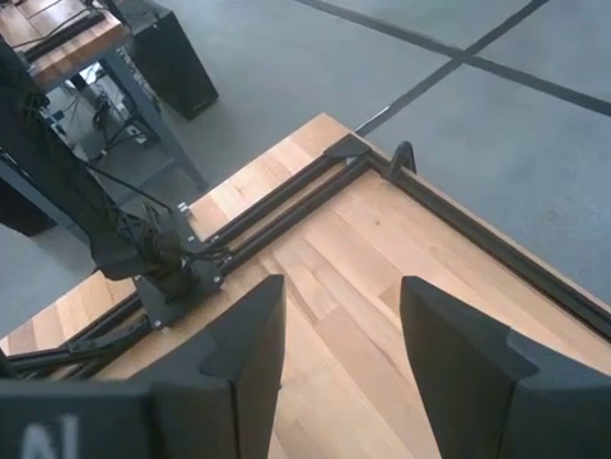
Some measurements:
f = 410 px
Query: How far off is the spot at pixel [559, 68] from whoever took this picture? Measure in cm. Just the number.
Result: 192.8
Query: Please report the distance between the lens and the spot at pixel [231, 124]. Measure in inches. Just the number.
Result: 98.9
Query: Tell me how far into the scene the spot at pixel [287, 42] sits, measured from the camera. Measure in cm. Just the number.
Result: 288.5
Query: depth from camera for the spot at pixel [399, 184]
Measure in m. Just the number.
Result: 0.654
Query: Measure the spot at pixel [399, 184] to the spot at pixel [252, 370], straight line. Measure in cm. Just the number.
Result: 61.3
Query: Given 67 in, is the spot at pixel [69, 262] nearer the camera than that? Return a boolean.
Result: false
